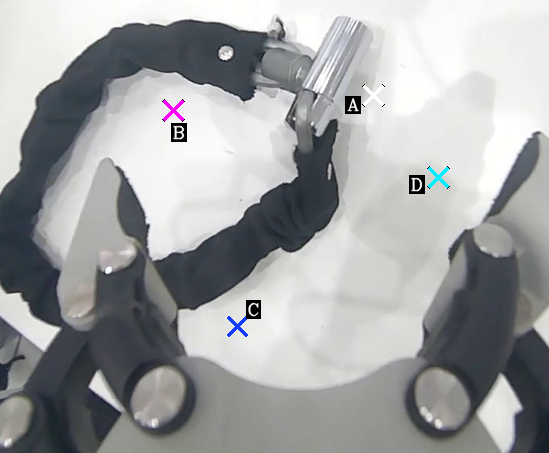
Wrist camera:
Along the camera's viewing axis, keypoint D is 16 cm out.
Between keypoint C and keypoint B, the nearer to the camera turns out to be keypoint B.
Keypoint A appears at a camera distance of 16 cm.
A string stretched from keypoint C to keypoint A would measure 15 cm.
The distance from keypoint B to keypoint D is 14 cm.
